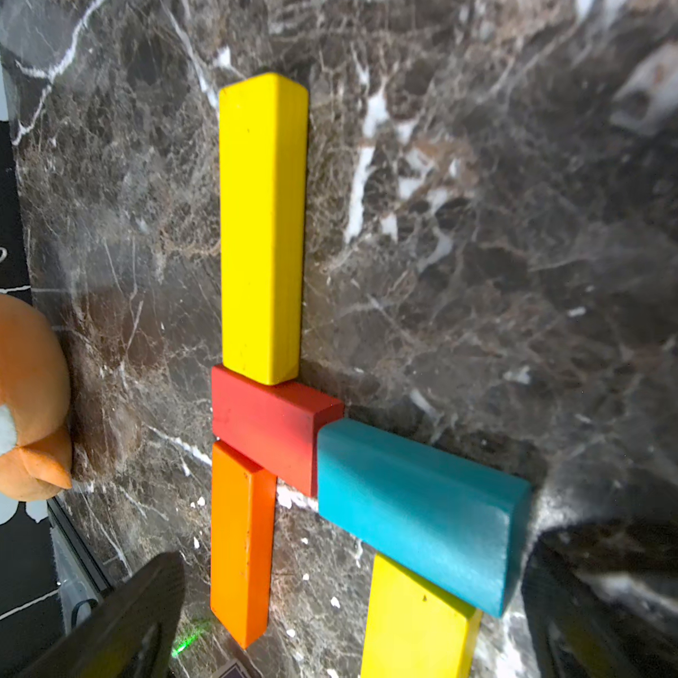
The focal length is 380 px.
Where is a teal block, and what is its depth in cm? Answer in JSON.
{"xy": [437, 509], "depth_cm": 9.6}
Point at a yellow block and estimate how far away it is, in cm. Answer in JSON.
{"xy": [264, 104], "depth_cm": 11.4}
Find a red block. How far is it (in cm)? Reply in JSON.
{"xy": [268, 420], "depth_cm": 13.6}
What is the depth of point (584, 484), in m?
0.087
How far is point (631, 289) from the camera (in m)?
0.077
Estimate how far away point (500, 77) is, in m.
0.086
